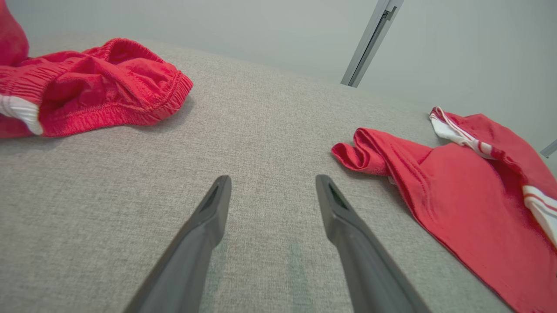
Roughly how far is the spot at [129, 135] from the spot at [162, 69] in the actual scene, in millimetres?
60 millimetres

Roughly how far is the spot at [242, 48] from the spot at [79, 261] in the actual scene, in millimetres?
585 millimetres

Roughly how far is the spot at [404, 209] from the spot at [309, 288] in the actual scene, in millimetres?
111 millimetres

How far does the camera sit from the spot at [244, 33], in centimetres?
55.6 centimetres

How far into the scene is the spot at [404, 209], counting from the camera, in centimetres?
18.1 centimetres

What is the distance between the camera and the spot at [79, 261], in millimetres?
106 millimetres

